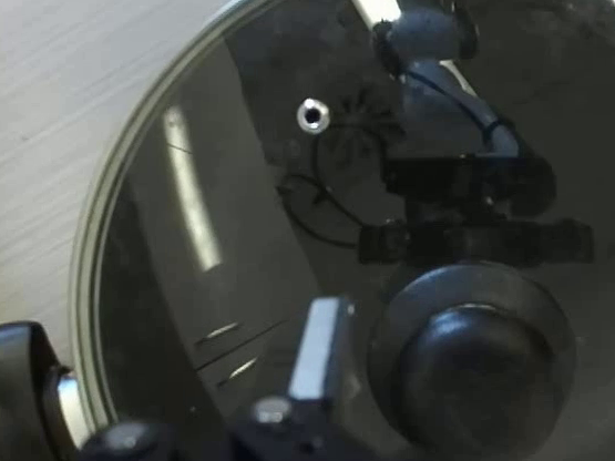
Prompt: Depth of point <503, 451> from the viewer in millimetres? No need to be exact.
Response: 205

Prompt: From where this photo was taken, how far away is point <307, 109> in millimetres? No need to be exact.
Response: 253

Prompt: What's the distance to point <423, 276> from the camera position in millimetres? No need to be exact.
Response: 219

Prompt: I'd like the distance from the camera to point <82, 385>. Measure in millimetres. No need to be exact.
Response: 288

Prompt: quick check: point <403, 52> or point <29, 391> closer to cam?
Response: point <403, 52>

Prompt: I want to know how far point <152, 458> is from the camera. Measure in millimetres. No need to be exact.
Response: 108

Prompt: how far point <82, 385> from point <423, 276>
Measure in millimetres. No need to be exact.
Response: 133

